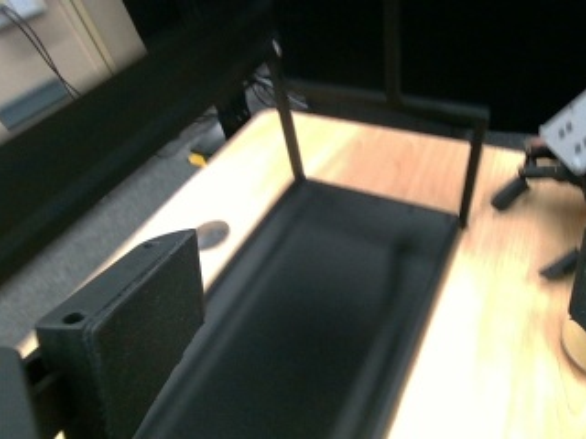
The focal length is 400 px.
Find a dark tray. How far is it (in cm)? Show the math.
Pixel: (321, 302)
Edge pixels: (221, 298), (405, 369)
Size in pixels = sqrt((405 - 221)**2 + (369 - 298)**2) = 197 px
Real size ~ 17.5 cm
Distance = focal length * real size / size in pixels = 400 * 17.5 / 197 = 35.5 cm
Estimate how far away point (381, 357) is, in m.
0.315
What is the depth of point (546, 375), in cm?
29.8
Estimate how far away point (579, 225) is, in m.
0.390
